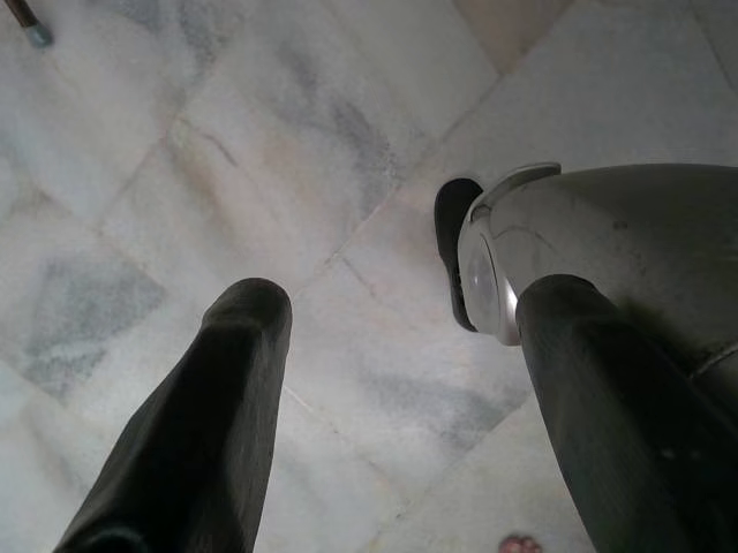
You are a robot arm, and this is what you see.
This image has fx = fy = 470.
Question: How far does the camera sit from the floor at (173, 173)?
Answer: 59.9 centimeters

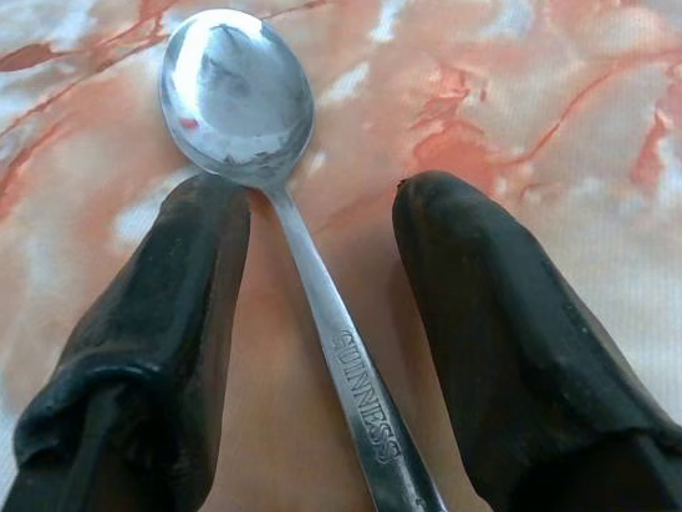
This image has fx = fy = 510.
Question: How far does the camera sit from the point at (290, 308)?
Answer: 10.8 centimeters

